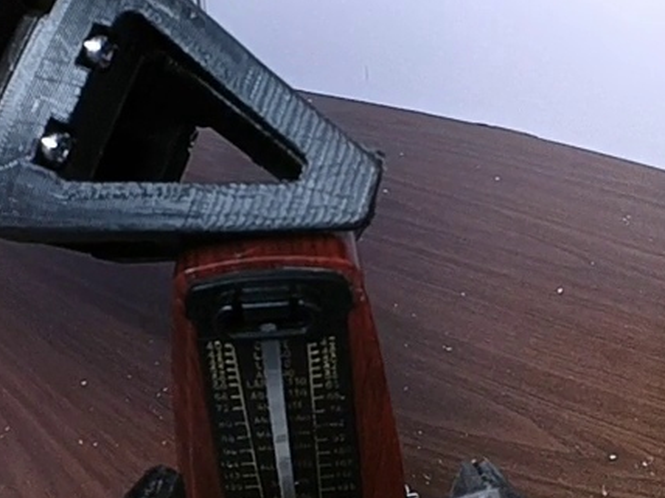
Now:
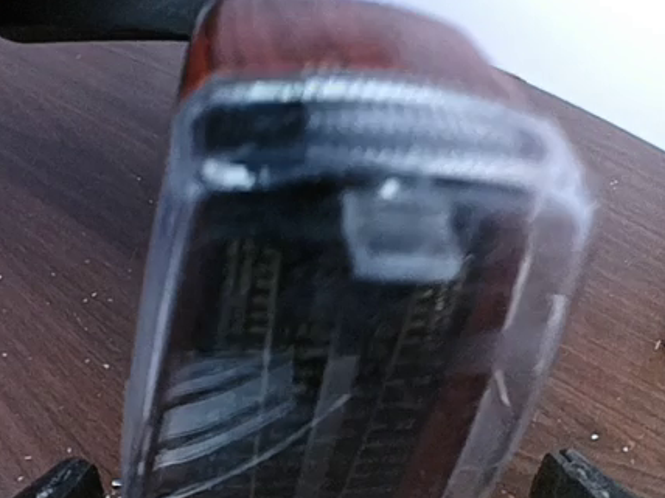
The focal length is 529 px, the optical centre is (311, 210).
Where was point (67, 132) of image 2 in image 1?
hidden
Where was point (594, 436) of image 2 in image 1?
[612, 456]
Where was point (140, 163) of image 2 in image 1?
hidden
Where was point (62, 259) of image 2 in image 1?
[136, 363]
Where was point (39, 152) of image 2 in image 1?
[105, 275]
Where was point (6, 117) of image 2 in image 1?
hidden
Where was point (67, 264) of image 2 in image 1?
[140, 367]
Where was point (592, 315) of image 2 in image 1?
[607, 348]
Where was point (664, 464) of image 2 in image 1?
out of view
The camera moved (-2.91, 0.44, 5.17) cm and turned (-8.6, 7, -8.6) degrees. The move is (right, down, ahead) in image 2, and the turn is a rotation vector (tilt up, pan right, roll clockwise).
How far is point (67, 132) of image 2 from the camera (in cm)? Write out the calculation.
Match in image 1: hidden, so can't triangulate
Depth ≈ 36.3 cm
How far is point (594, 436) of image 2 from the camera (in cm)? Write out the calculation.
Match in image 1: (612, 456)
Lens distortion: too large to triangulate
Depth ≈ 23.5 cm
